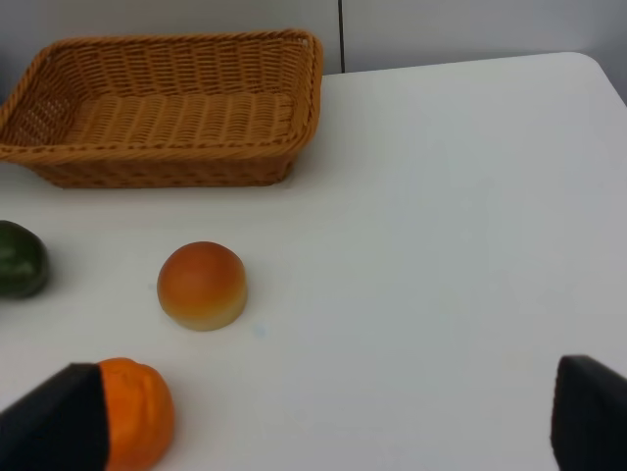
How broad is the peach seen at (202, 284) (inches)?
Looks like 2.6 in.

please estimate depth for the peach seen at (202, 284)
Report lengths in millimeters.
419 mm from the camera.

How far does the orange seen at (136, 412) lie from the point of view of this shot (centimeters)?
Estimated at 34.5 cm.

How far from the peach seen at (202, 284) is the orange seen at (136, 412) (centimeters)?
Estimated: 10.3 cm.

